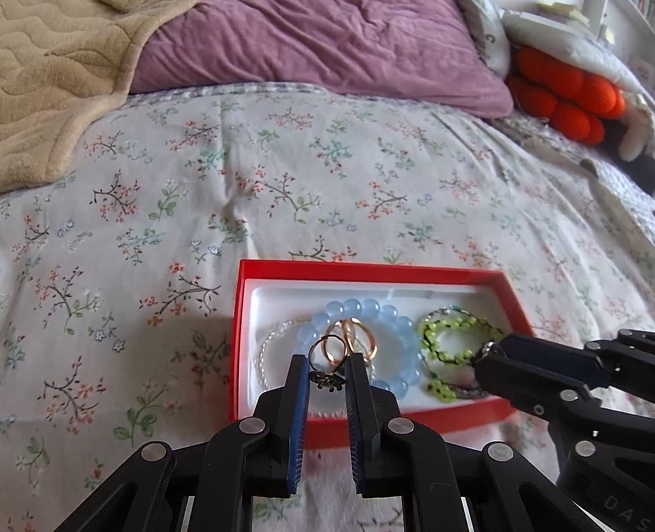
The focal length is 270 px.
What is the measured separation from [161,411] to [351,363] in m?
0.123

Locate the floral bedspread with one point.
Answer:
[157, 200]

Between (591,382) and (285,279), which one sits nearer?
(591,382)

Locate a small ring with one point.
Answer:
(325, 350)

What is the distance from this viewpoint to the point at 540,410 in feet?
0.309

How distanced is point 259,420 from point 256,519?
0.319ft

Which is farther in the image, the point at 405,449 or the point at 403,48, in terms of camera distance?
the point at 403,48

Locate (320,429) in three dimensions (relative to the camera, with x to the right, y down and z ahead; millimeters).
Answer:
(-3, 73, 129)

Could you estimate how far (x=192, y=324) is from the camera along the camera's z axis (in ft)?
0.648

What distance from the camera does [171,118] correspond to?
32.4 cm

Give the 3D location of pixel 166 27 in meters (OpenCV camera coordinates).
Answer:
(-0.286, -0.427, 0.390)

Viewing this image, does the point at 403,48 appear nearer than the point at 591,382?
No

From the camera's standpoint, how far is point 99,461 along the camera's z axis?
12.1 cm

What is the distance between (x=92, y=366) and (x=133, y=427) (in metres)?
0.055

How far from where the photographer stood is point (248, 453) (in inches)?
2.81

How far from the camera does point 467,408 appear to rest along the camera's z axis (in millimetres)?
135

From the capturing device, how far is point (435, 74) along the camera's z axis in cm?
54.7

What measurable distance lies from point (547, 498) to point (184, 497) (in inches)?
3.55

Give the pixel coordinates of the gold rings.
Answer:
[353,337]

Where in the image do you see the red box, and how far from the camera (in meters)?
(326, 434), 0.136 meters

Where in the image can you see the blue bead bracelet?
(399,331)

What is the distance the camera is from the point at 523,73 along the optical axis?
0.657 meters
